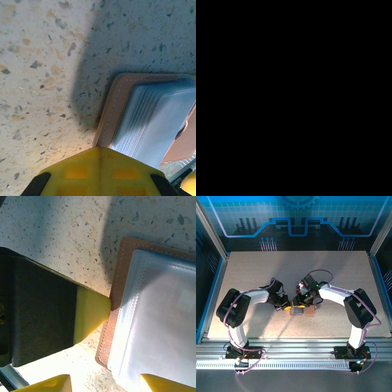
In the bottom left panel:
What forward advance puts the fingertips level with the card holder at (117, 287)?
roughly 2.3 inches
